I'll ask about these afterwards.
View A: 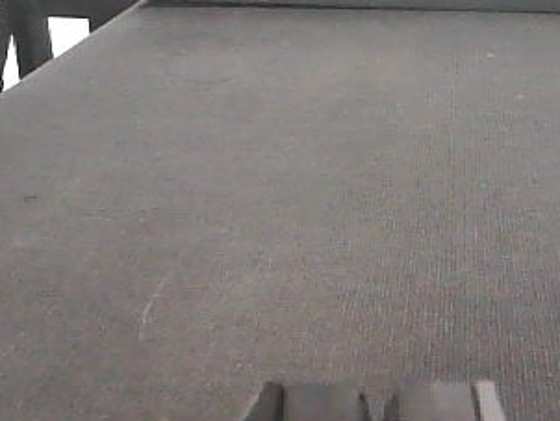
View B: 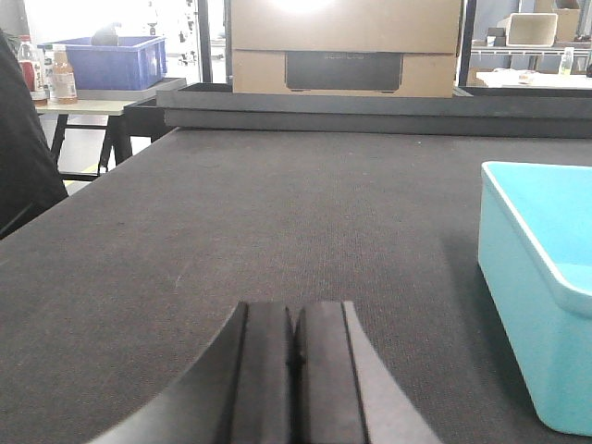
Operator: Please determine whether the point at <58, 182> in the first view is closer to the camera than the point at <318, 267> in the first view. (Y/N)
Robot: N
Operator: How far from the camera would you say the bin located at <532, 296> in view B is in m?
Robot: 0.291 m
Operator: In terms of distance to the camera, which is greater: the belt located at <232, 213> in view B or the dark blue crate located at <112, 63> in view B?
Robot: The dark blue crate
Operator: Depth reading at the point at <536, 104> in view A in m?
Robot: 0.714 m
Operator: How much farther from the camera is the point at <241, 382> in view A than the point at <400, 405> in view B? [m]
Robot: 0.318 m
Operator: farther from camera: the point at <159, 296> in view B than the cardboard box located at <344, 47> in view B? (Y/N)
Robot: N
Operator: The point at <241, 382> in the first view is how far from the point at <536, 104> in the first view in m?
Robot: 0.419 m
